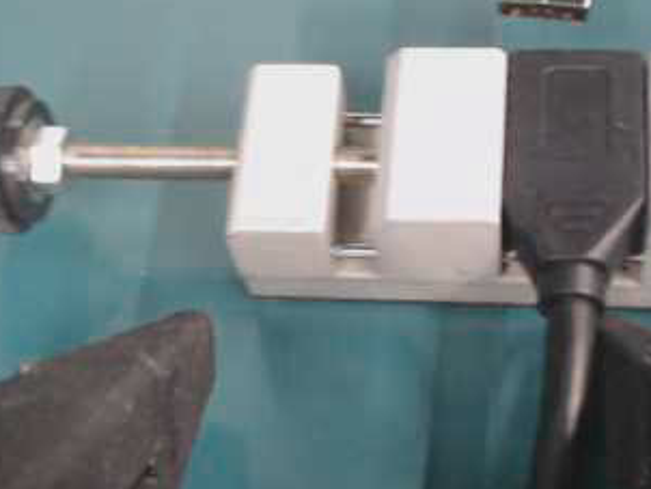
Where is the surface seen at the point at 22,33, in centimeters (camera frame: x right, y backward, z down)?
(-4.2, -19.1, -2.9)

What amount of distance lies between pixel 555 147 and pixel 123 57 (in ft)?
0.23

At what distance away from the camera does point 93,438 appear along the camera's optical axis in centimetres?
10.3

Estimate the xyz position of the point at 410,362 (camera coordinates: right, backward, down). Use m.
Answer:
(0.010, -0.162, 0.014)

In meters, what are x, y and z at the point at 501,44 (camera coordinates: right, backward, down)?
(0.023, -0.182, -0.027)

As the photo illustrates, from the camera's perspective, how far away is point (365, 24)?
0.19m

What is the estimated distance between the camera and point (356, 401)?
0.527 ft

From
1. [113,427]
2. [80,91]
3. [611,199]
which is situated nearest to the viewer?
[113,427]

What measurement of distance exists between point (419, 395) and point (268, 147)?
0.111ft

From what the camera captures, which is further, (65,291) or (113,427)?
(65,291)

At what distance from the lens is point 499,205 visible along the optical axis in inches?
5.62

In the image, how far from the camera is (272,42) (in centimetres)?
18.6

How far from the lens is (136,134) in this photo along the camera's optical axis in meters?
0.18

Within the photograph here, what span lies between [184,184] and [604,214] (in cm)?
6.0

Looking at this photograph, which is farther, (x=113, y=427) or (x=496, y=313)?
(x=496, y=313)

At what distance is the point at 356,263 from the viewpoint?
0.16 meters

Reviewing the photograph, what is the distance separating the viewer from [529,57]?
0.523 ft

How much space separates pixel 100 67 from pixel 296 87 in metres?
0.04

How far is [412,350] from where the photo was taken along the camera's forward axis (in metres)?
0.16

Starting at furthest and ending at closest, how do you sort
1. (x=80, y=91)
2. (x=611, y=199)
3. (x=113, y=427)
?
(x=80, y=91) → (x=611, y=199) → (x=113, y=427)

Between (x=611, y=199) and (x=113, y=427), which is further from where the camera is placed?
(x=611, y=199)

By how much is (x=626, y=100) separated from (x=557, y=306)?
0.03 meters
